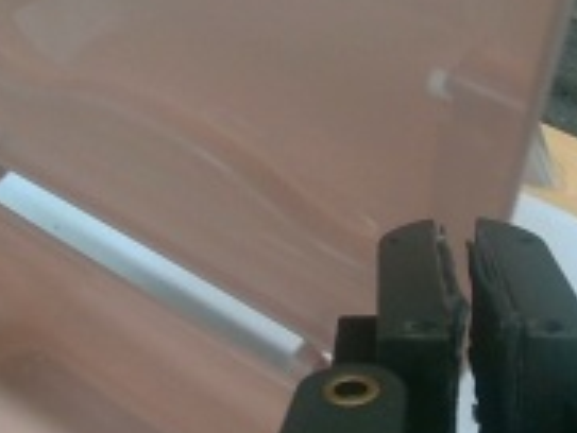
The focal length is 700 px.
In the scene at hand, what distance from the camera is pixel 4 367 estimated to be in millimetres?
343

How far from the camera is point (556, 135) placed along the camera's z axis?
17.30 inches

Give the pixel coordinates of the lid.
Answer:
(250, 49)

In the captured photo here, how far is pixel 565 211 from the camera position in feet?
1.218

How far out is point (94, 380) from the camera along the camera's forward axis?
0.333 meters

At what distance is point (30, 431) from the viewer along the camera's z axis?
32.3cm

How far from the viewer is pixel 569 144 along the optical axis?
0.432 m
